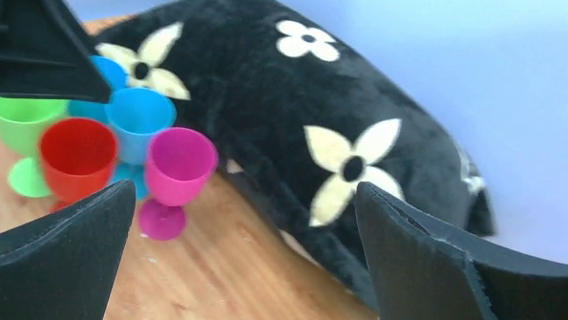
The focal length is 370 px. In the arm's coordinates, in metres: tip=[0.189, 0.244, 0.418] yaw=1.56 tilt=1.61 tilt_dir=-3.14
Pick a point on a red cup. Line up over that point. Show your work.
Red cup: pixel (78, 148)
Where the gripper would land: below the picture
Error right in the picture ≈ -0.129 m
Error up in the picture ≈ 0.218 m
Picture right, in the arm's axes = (cos(yaw), sin(yaw)) = (cos(1.56), sin(1.56)) = (0.011, 1.000)
Picture up, in the arm's axes = (-sin(yaw), cos(yaw)) = (-1.000, 0.011)
Move = error right × picture right + error up × picture up = -0.129 × (0.011, 1.000) + 0.218 × (-1.000, 0.011) = (-0.219, -0.127) m
Goal = tip + move = (0.189, 0.244) + (-0.219, -0.127) = (-0.030, 0.117) m
Length of the move = √((-0.219)² + (-0.127)²) = 0.253 m
Lined up before the move (within 0.02 m)? 0.253 ≥ 0.02, so no
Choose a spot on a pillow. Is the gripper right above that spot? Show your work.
Pillow: pixel (305, 122)
Where the gripper would land: below the picture
Error right in the picture ≈ 0.144 m
Error up in the picture ≈ 0.276 m
Picture right, in the arm's axes = (cos(yaw), sin(yaw)) = (cos(1.56), sin(1.56)) = (0.011, 1.000)
Picture up, in the arm's axes = (-sin(yaw), cos(yaw)) = (-1.000, 0.011)
Move = error right × picture right + error up × picture up = 0.144 × (0.011, 1.000) + 0.276 × (-1.000, 0.011) = (-0.274, 0.147) m
Goal = tip + move = (0.189, 0.244) + (-0.274, 0.147) = (-0.085, 0.391) m
Length of the move = √((-0.274)² + 0.147²) = 0.311 m
Lined up (within 0.02 m)? 0.311 ≥ 0.02, so no
